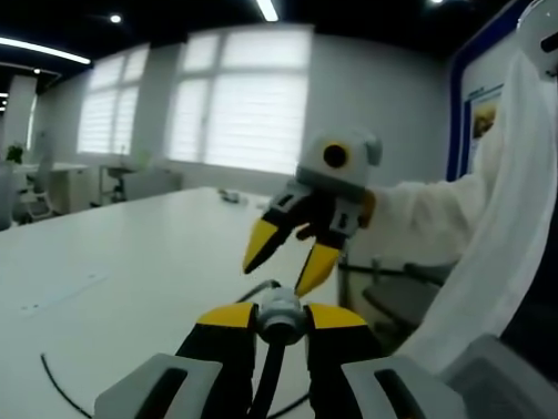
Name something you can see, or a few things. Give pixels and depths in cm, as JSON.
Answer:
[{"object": "gland", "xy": [279, 314], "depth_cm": 9.2}]

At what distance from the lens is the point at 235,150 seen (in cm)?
250.4

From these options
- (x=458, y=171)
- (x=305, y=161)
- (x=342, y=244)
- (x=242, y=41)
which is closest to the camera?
(x=342, y=244)

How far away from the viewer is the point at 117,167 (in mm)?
2502

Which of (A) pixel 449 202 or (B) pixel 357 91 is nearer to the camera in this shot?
(A) pixel 449 202

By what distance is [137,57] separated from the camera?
8.272 ft

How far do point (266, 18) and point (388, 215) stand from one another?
2461 millimetres

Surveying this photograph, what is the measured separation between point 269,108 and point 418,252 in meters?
2.359

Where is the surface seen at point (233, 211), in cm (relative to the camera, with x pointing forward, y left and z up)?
(140.8, 27.5, -1.1)

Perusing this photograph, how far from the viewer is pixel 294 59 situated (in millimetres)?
2181

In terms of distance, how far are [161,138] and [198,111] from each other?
0.624 metres

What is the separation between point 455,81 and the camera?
5.404ft

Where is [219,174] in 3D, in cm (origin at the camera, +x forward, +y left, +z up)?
(259.4, 68.1, 39.4)

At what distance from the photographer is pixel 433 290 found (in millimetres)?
1140

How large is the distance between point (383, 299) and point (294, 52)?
8.118ft

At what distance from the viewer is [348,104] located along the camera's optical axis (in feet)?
7.092

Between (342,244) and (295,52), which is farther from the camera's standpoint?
(295,52)

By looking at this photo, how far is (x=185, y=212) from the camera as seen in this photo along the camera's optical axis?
1.219 m
